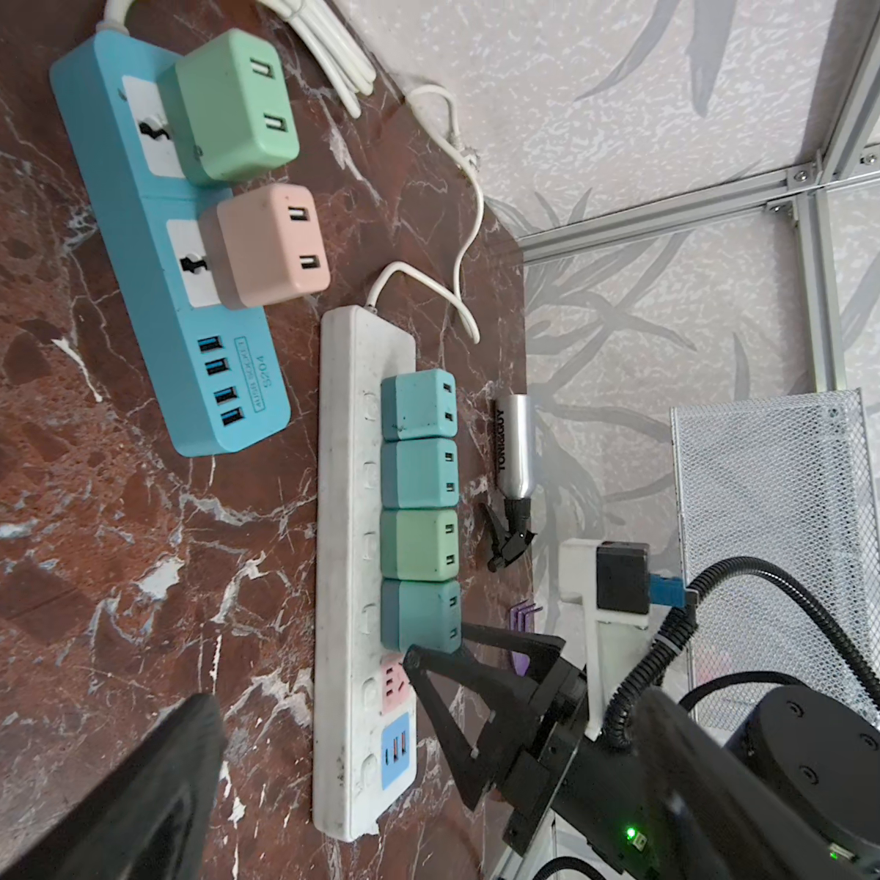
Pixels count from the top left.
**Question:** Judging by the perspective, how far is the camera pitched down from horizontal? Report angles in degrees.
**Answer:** 27 deg

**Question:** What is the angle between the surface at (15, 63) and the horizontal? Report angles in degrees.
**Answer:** 0 deg

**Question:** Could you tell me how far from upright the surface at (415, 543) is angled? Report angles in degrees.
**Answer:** 1 deg

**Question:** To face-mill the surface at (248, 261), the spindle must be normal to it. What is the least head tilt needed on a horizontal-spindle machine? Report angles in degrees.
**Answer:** 1 deg

